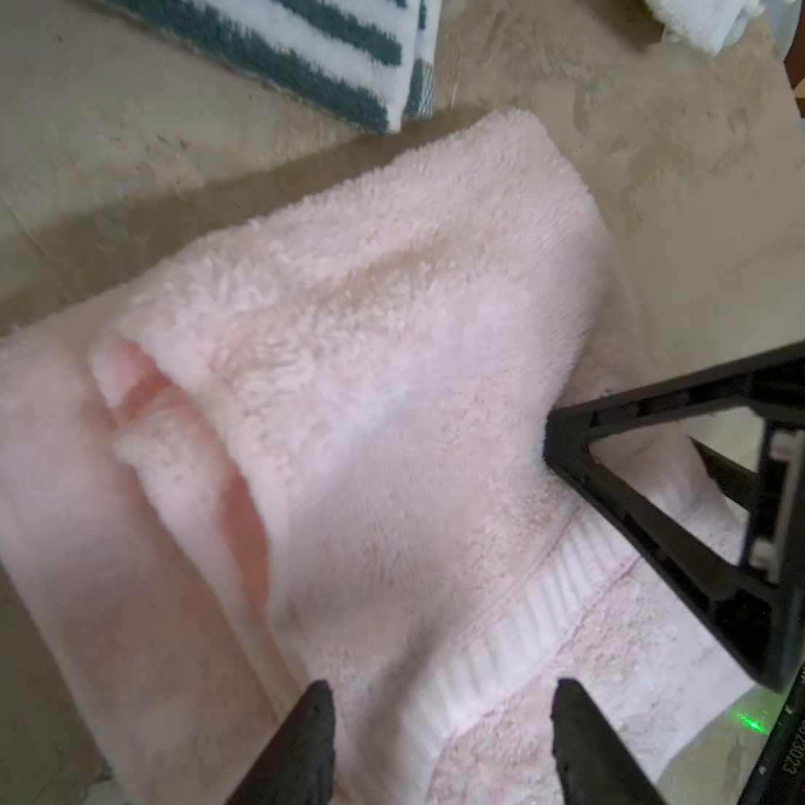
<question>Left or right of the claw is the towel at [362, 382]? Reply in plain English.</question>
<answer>To bring the tool in line with the towel at [362, 382], nudge it left.</answer>
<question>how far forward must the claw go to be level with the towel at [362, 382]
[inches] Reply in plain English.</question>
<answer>Looking down the gripper's axis, the fingertips are behind the towel at [362, 382] by 1.4 inches.</answer>
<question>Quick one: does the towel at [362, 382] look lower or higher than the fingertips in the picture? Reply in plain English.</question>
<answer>In the picture, the towel at [362, 382] appears higher than the fingertips.</answer>
